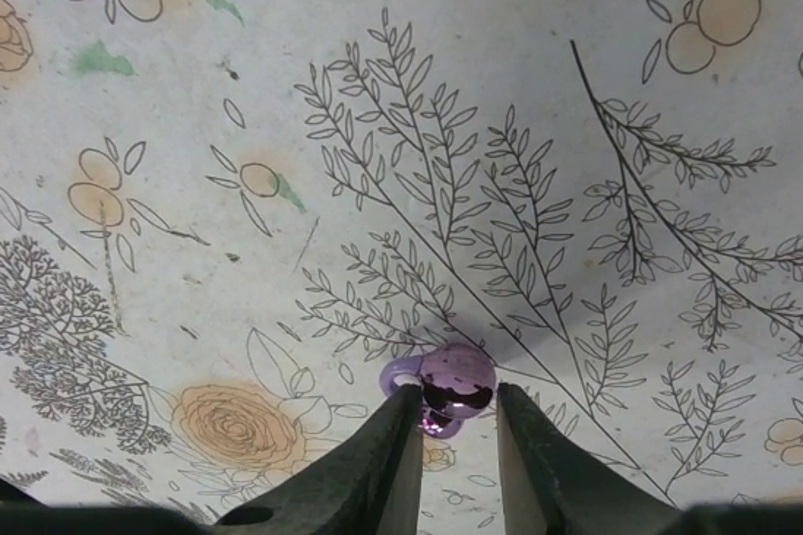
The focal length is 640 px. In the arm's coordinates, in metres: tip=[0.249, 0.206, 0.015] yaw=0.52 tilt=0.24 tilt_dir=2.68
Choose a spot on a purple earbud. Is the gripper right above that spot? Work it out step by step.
Purple earbud: pixel (454, 370)
Spot straight below the gripper: (461, 382)
Offset right in the image ≈ -0.002 m
Offset up in the image ≈ 0.002 m
Image right, in the arm's axes = (cos(yaw), sin(yaw)) = (cos(0.52), sin(0.52)) = (0.868, 0.497)
Image up, in the arm's axes = (-sin(yaw), cos(yaw)) = (-0.497, 0.868)
Move = offset right × image right + offset up × image up = -0.002 × (0.868, 0.497) + 0.002 × (-0.497, 0.868) = (-0.003, 0.001) m
Target = tip + move = (0.249, 0.206) + (-0.003, 0.001) = (0.246, 0.207) m
Length of the move = √((-0.003)² + 0.001²) = 0.003 m
Lined up (within 0.02 m)? 0.003 < 0.02, so yes
